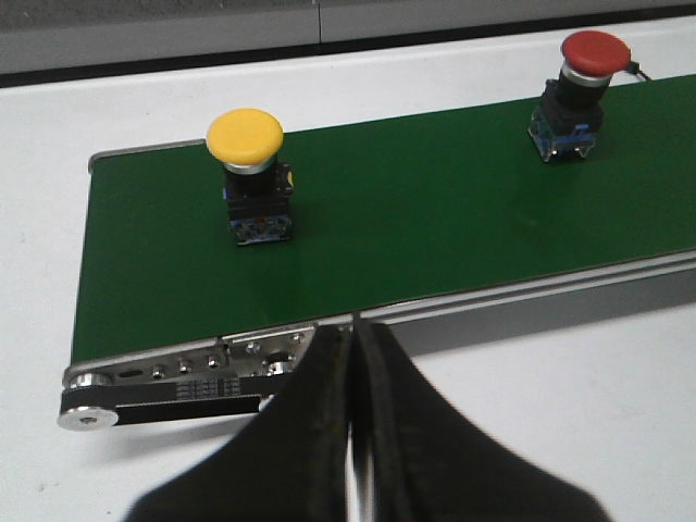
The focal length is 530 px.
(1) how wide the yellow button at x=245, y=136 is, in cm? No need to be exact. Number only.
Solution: 4
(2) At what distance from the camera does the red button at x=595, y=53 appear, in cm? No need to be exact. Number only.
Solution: 30
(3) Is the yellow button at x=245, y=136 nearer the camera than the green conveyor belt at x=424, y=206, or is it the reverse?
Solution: yellow button
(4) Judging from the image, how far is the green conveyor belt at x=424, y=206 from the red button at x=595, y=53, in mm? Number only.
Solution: 127
